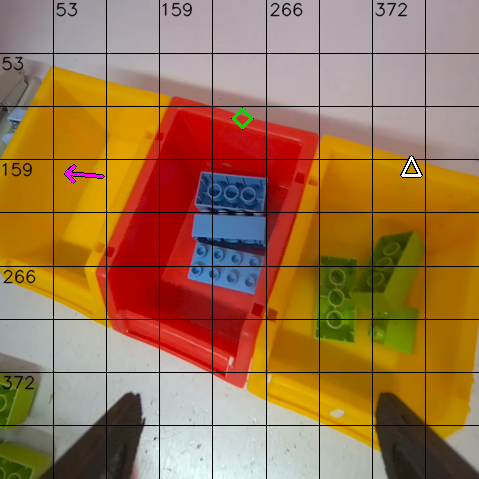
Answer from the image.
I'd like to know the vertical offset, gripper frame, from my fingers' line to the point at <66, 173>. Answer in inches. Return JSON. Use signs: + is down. {"down_in": -1.0}
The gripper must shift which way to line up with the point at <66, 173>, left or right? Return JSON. {"result": "left"}
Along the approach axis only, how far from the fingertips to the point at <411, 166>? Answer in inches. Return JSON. {"result_in": 5.0}
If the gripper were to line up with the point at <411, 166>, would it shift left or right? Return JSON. {"result": "right"}
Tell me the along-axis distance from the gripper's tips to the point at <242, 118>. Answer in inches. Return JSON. {"result_in": 6.5}
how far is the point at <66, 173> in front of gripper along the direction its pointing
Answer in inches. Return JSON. {"result_in": 8.6}
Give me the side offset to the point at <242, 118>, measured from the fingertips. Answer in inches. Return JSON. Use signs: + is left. {"left_in": 0.3}
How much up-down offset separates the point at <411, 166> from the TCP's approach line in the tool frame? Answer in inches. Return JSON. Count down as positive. {"down_in": -1.9}
